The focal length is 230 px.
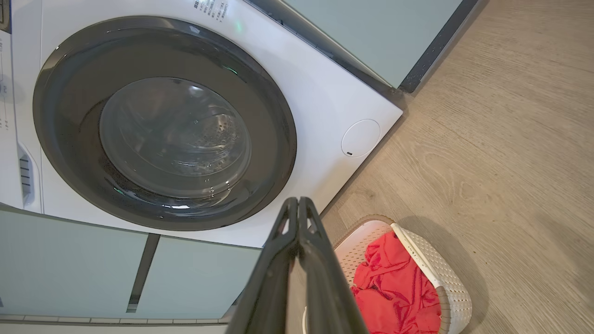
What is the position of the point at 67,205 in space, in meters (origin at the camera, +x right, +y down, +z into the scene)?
(-0.534, 0.093, 0.517)

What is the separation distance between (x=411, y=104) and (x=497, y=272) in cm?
42.8

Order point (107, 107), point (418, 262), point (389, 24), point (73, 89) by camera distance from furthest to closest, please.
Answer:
1. point (389, 24)
2. point (107, 107)
3. point (73, 89)
4. point (418, 262)

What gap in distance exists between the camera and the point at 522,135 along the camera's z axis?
387 millimetres

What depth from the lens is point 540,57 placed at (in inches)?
15.50

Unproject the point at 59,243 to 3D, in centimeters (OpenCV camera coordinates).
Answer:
(-62.5, 20.8, 57.8)

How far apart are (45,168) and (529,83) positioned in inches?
38.74

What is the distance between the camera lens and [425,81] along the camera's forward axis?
59.8cm

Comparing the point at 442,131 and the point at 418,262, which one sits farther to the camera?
the point at 442,131

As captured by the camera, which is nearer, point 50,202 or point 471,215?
point 471,215

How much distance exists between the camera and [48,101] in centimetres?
37.4

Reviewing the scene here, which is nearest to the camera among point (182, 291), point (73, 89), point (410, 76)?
point (73, 89)

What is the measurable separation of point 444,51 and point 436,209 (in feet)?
1.28

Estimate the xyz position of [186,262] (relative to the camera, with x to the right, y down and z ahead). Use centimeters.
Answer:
(-36.0, 32.3, 75.4)

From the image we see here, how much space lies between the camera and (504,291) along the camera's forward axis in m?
0.35

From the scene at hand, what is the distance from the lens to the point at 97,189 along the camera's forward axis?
488mm

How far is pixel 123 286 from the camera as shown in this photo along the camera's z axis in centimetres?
75.1

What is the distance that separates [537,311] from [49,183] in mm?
930

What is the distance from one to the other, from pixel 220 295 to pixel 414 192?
0.86 metres

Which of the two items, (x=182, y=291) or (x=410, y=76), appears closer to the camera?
(x=410, y=76)

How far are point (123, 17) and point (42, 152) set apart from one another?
0.34 metres

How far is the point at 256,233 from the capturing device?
73.3 centimetres

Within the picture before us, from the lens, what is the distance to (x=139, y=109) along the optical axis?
449 millimetres
